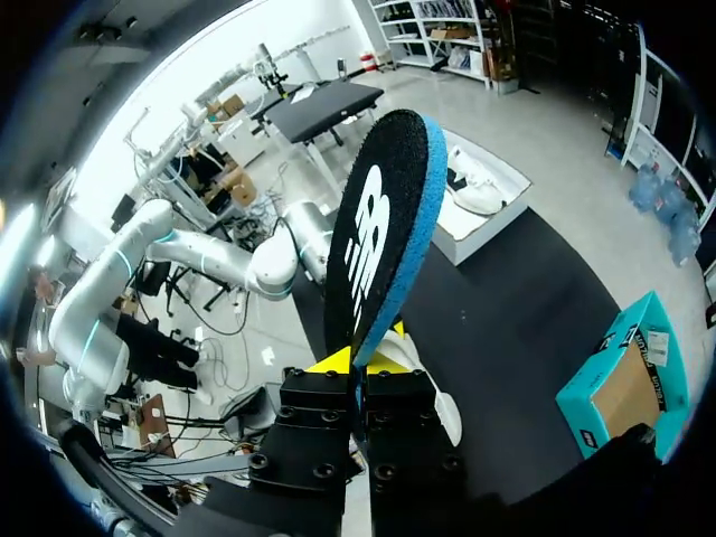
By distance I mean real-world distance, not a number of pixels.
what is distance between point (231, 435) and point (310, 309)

Close to 99.3 cm.

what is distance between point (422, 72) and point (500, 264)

Close to 441.4 cm.

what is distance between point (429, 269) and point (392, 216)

Close to 50.3 cm.

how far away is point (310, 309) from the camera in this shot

Depth: 62.4 cm.

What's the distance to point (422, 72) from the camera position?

Looks like 312.1 cm.

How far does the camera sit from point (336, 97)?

About 139.8 cm from the camera.

